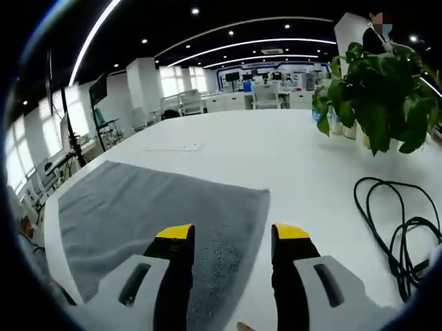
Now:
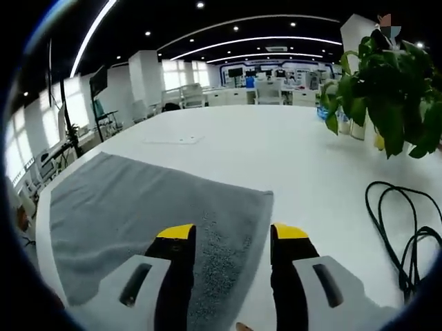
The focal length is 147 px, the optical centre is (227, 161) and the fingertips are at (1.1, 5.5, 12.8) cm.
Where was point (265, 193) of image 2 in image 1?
[262, 191]
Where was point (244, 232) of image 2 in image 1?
[242, 231]
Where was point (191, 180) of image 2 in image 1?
[197, 184]
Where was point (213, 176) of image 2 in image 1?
[215, 178]
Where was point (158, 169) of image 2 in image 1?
[165, 175]
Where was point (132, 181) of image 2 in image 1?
[142, 187]
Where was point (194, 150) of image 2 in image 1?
[197, 156]
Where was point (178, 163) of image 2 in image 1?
[182, 168]
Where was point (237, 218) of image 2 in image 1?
[236, 217]
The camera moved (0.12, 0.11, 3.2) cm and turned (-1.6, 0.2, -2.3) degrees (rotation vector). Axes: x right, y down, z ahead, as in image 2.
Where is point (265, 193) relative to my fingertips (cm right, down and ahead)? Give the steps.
Same point in image 1: (262, 191)
Lens distortion: small
Without the rotation = (262, 191) rotated by (1.6, -0.2, 2.3) degrees = (260, 188)
Parallax in x = 260 - 265 = -5 px, too small to triangulate
Depth ≈ 20.0 cm
Right of the camera ≈ 5.4 cm
Down from the camera ≈ 4.6 cm
Offset = (right, down, depth) - fingertips = (5.4, 4.6, 20.0) - (1.1, 5.5, 12.8) = (4.3, -0.9, 7.2) cm
Between the fingers? no
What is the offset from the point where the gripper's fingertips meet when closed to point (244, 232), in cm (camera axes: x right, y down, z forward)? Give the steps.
Same point in image 1: (242, 231)
Lens distortion: small
Without the rotation = (242, 231) rotated by (1.6, -0.2, 2.3) degrees = (239, 227)
Parallax in x = 239 - 244 = -5 px, too small to triangulate
Depth ≈ 15.0 cm
Right of the camera ≈ 1.8 cm
Down from the camera ≈ 8.1 cm
Offset = (right, down, depth) - fingertips = (1.8, 8.1, 15.0) - (1.1, 5.5, 12.8) = (0.7, 2.6, 2.2) cm
Between the fingers? no
